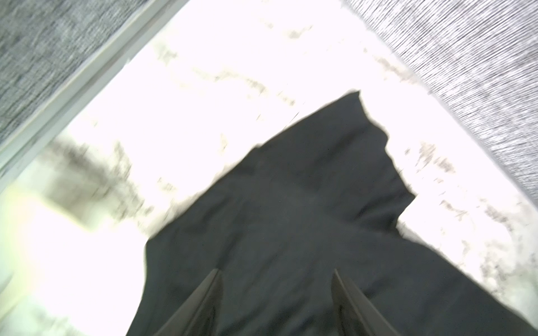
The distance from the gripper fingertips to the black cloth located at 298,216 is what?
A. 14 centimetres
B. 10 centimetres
A
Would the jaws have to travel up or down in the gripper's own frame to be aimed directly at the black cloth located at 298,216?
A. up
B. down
B
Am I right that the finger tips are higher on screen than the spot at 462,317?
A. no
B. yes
B
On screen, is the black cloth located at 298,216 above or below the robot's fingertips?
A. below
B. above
B
